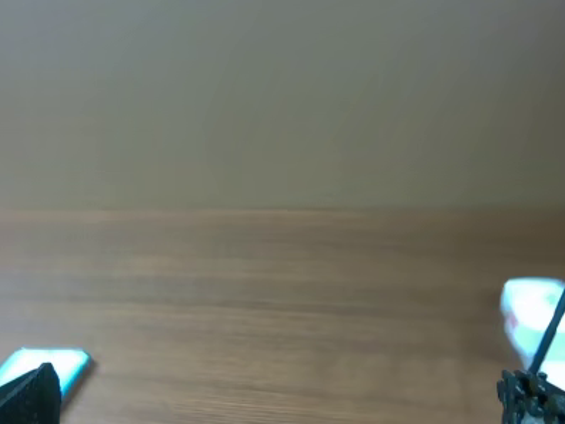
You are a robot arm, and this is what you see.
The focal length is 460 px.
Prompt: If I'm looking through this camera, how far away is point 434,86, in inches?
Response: About 22.0 in.

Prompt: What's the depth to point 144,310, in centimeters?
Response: About 44.8 cm.

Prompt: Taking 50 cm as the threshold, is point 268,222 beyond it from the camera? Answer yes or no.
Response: Yes.

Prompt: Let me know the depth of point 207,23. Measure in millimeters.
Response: About 567 mm.

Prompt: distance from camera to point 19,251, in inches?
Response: About 23.1 in.

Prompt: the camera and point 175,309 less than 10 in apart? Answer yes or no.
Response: No.

